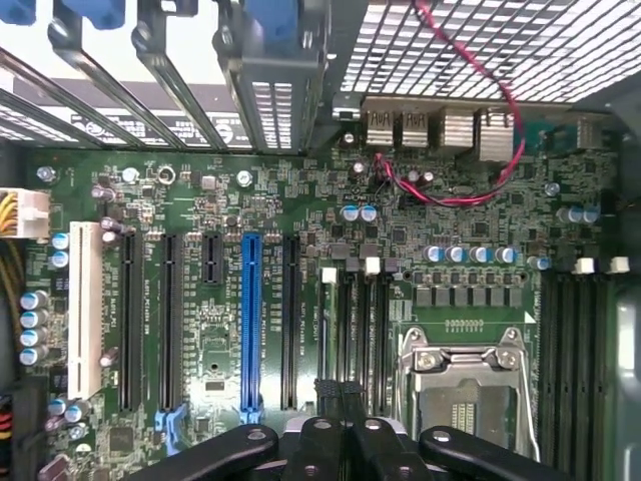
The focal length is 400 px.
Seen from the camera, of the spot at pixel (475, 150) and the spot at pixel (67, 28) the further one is the spot at pixel (475, 150).
